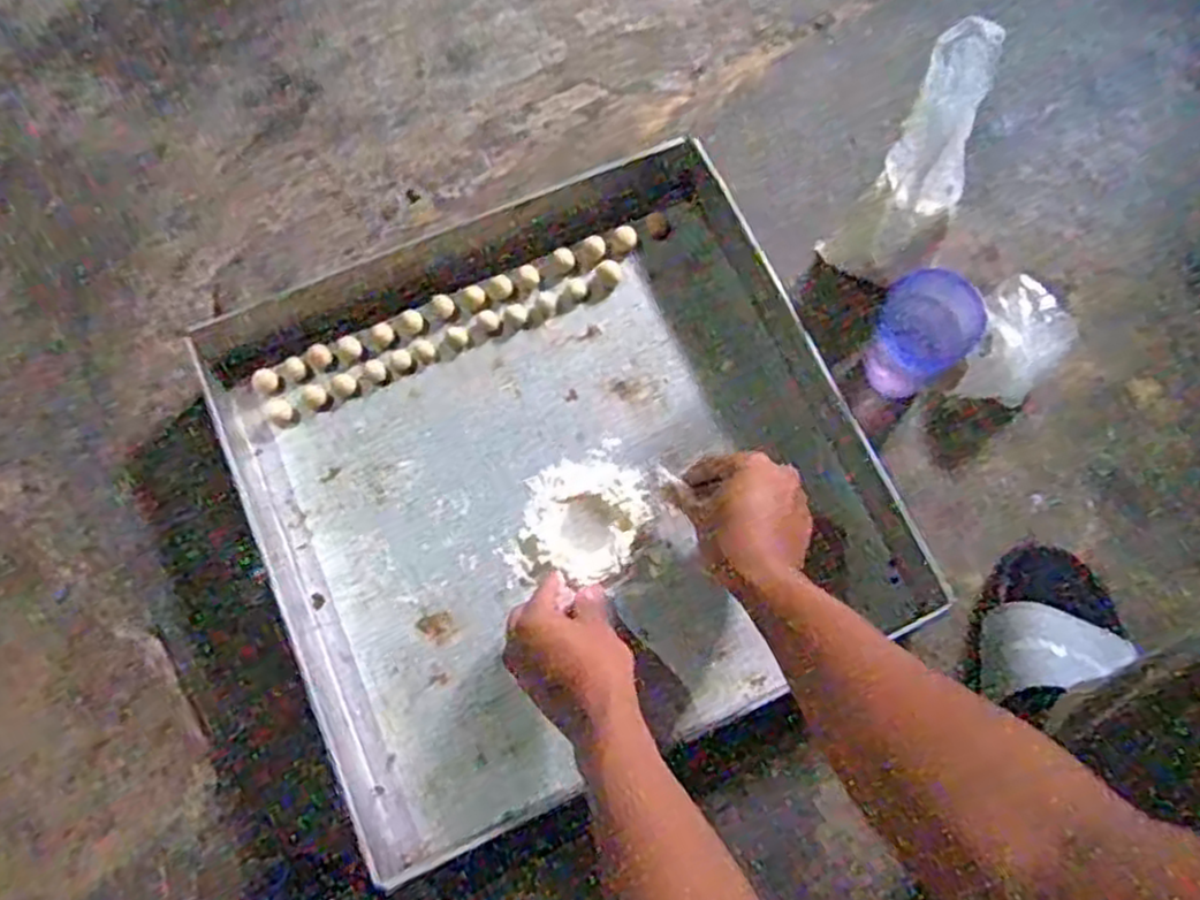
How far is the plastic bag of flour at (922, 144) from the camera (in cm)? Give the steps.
Endpoints: (1004, 28), (859, 278)
Physical span ≈ 23.1 cm
Apparent span = sqrt((1004 - 859)^2 + (278 - 28)^2) = 289 px
Focal length ≈ 870 px
Depth = focal length * physical span / apparent span = 870 * 23.1 / 289 = 69.5 cm
